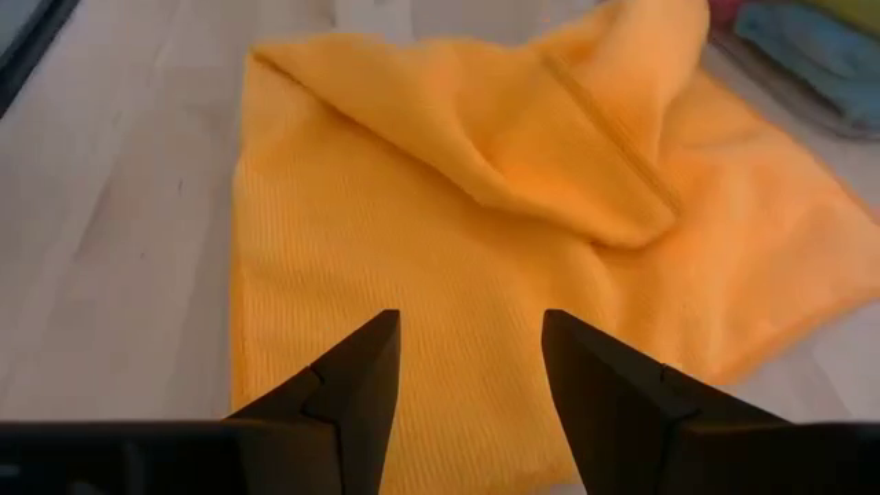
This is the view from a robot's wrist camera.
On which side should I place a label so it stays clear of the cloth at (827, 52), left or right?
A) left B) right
A)
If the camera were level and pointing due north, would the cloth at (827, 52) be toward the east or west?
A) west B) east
B)
